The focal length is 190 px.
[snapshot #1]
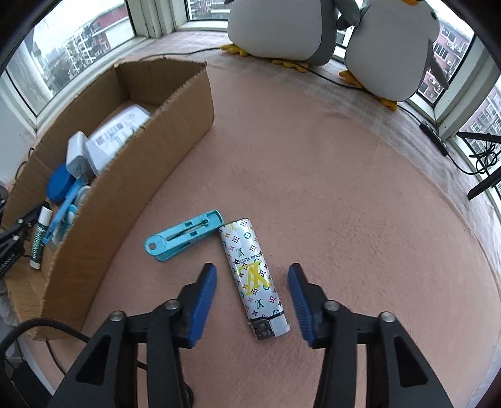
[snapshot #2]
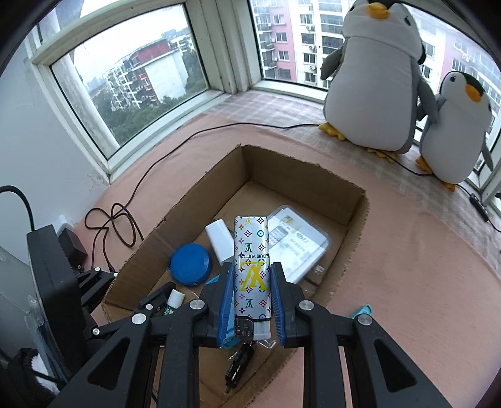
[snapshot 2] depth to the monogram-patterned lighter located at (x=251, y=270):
11.1 cm
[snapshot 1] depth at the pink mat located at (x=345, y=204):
14.7 cm
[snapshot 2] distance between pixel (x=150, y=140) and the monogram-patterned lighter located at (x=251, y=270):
43.9 cm
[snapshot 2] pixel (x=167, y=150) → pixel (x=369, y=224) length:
39.7 cm
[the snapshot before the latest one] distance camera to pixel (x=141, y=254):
13.1 cm
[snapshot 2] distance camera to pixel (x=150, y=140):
40.0 cm
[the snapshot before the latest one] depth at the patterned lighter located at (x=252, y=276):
11.9 cm
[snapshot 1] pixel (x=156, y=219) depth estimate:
14.0 cm
